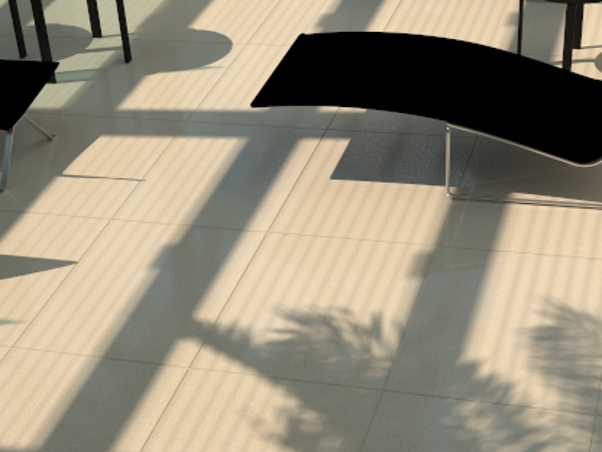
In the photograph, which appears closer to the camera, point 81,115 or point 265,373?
point 265,373

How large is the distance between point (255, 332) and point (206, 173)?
5.07ft

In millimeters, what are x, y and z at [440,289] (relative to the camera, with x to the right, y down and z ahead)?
(613, 281, 5605)

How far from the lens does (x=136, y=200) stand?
6511 millimetres

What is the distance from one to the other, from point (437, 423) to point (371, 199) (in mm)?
1815

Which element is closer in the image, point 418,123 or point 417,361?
point 417,361

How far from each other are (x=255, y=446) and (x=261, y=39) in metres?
4.09

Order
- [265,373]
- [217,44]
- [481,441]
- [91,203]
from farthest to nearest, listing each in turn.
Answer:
[217,44] > [91,203] > [265,373] > [481,441]

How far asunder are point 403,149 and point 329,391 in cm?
213

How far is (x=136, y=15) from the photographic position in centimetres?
883

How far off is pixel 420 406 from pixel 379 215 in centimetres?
153

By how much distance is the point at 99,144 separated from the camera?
712 centimetres

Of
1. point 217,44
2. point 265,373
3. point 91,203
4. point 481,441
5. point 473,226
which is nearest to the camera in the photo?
point 481,441

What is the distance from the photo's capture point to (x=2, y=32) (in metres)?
8.74

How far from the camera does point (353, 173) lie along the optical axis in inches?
260

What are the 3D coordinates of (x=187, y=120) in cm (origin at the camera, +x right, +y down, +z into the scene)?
(-65, -59, 732)

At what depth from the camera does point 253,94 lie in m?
7.56

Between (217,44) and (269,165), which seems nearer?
(269,165)

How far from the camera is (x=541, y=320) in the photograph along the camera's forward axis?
534 cm

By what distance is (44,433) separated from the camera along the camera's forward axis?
192 inches

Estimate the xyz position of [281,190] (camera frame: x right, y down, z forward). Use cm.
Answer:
(-10, -17, 650)

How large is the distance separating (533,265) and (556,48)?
2484mm

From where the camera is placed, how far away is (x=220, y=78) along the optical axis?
779 cm
